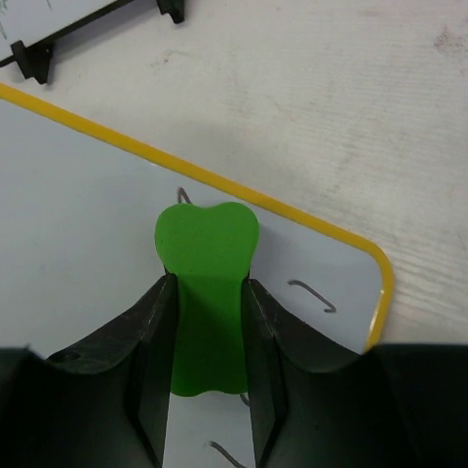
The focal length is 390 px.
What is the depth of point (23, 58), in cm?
33.8
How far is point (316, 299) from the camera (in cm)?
17.9
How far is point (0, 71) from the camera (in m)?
0.409
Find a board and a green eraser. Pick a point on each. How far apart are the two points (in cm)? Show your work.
Board: at (40, 202), depth ≈ 14.9 cm
Green eraser: at (205, 244), depth ≈ 14.3 cm
Difference in the image plane ≈ 6.6 cm
Depth difference = 14.9 - 14.3 = 0.6 cm
Total distance = sqrt(difference in the image plane^2 + depth difference^2) = sqrt(6.6^2 + 0.6^2) = 6.6 cm
